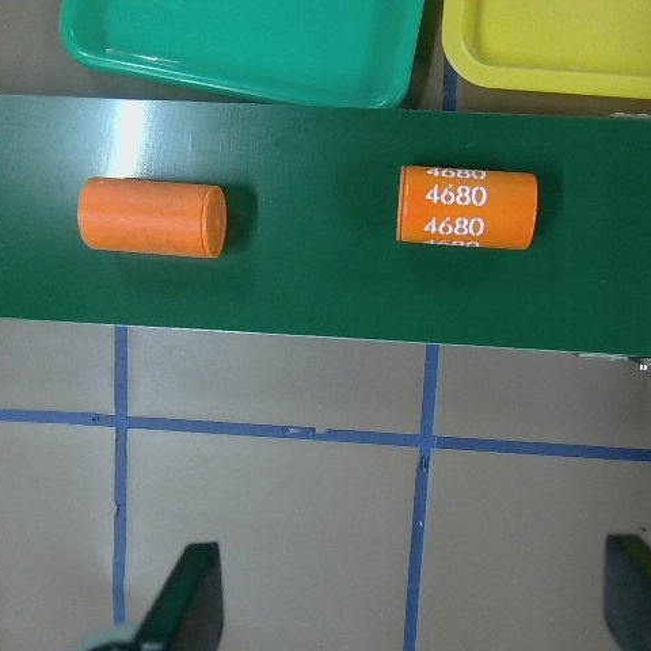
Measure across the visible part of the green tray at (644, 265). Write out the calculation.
True span ≈ 14.5 cm
Edges: (342, 336), (354, 110)
Span in pixels = √((354 − 342)² + (336 − 110)²) = 226 px
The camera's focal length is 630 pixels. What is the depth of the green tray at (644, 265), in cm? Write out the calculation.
Depth = focal length × true span / span in pixels = 630 × 14.5 / 226 = 40.4 cm
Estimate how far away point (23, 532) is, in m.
0.528
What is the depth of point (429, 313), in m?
0.412
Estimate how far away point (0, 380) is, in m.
0.510
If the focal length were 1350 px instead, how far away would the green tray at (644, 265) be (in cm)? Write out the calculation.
Depth = focal length × true span / span in pixels = 1350 × 14.5 / 226 = 86.6 cm
